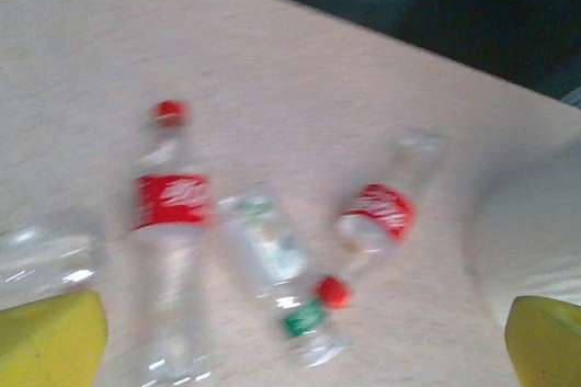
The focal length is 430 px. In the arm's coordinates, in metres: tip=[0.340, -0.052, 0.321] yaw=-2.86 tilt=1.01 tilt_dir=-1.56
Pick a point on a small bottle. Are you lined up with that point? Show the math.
Small bottle: at (375, 226)
Going straight down, the gripper lands at: (160, 364)
Error right in the image ≈ 0.175 m
Error up in the image ≈ 0.121 m
Image right, in the arm's axes = (cos(yaw), sin(yaw)) = (cos(-2.86), sin(-2.86)) = (-0.961, -0.278)
Image up, in the arm's axes = (-sin(yaw), cos(yaw)) = (0.278, -0.961)
Move = error right × image right + error up × image up = 0.175 × (-0.961, -0.278) + 0.121 × (0.278, -0.961) = (-0.135, -0.165) m
New position = tip + move = (0.340, -0.052) + (-0.135, -0.165) = (0.205, -0.217) m
Length of the move = √((-0.135)² + (-0.165)²) = 0.213 m
Lined up (within 0.02 m)? 0.213 ≥ 0.02, so no
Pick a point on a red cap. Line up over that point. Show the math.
Red cap: at (333, 292)
Going straight down, the gripper lands at: (160, 364)
Error right in the image ≈ 0.137 m
Error up in the image ≈ 0.060 m
Image right, in the arm's axes = (cos(yaw), sin(yaw)) = (cos(-2.86), sin(-2.86)) = (-0.961, -0.278)
Image up, in the arm's axes = (-sin(yaw), cos(yaw)) = (0.278, -0.961)
Move = error right × image right + error up × image up = 0.137 × (-0.961, -0.278) + 0.060 × (0.278, -0.961) = (-0.115, -0.096) m
New position = tip + move = (0.340, -0.052) + (-0.115, -0.096) = (0.225, -0.148) m
Length of the move = √((-0.115)² + (-0.096)²) = 0.150 m
Lined up before moving (within 0.02 m)? 0.150 ≥ 0.02, so no
